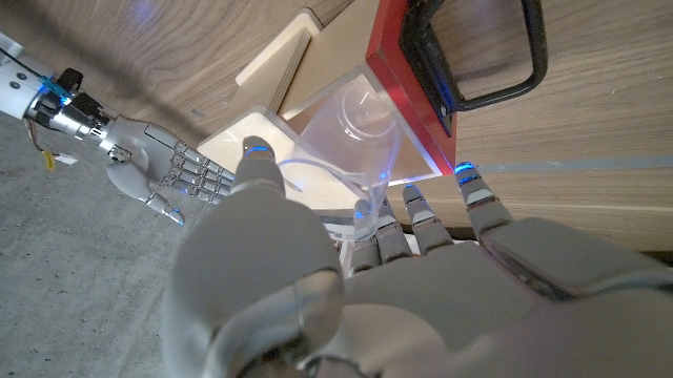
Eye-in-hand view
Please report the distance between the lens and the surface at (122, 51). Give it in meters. 0.338 meters
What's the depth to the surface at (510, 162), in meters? 0.287 meters
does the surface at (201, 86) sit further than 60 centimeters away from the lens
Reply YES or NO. NO
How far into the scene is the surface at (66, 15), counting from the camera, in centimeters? 30.9 centimeters
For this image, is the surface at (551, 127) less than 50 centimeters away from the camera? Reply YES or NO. YES
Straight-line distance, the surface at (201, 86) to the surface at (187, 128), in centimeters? 18.6 centimeters
